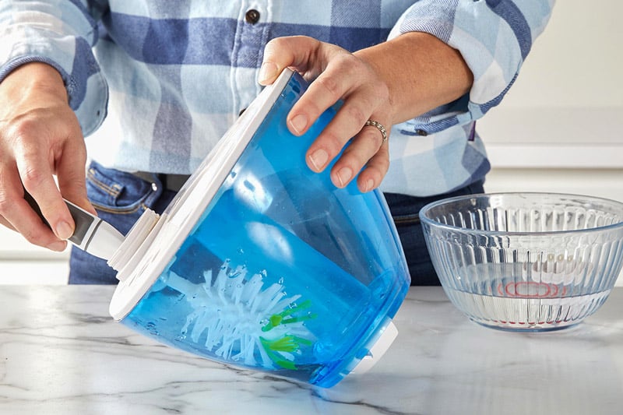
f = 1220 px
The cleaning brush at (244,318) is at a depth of 83.0 cm.
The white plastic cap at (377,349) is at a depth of 88.2 cm.
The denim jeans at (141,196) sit 130.1 cm from the camera.
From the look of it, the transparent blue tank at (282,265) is 81.4 cm from the camera.
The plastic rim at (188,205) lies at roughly 82.3 cm from the camera.
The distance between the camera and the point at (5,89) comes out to 103.3 cm.
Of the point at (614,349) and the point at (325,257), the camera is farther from the point at (614,349).
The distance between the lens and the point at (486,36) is 105.1 cm.
